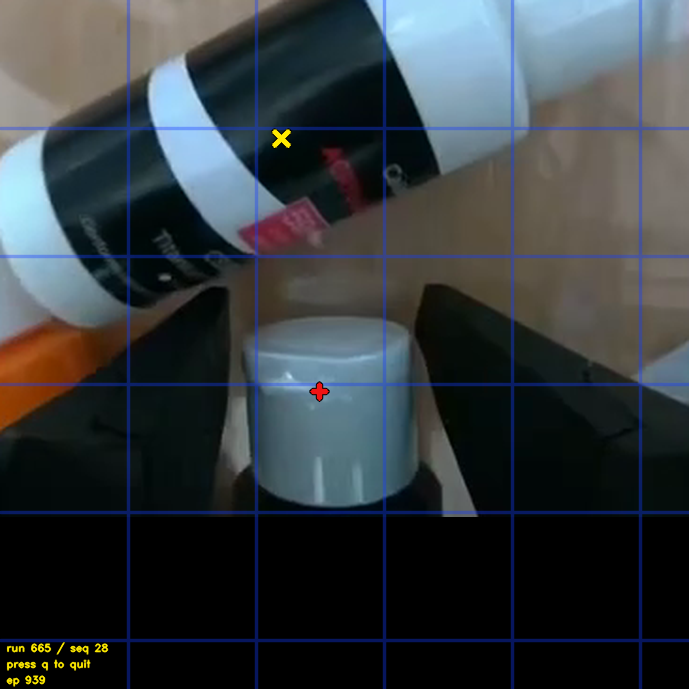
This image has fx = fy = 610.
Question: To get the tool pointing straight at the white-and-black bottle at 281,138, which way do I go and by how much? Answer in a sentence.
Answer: The lateral and vertical move bringing the gripper in line with the white-and-black bottle at 281,138 is 0.8 cm left and 3.7 cm up.

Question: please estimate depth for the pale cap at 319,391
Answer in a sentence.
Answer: Relative to the camera, the pale cap at 319,391 sits at a depth of 8.6 cm.

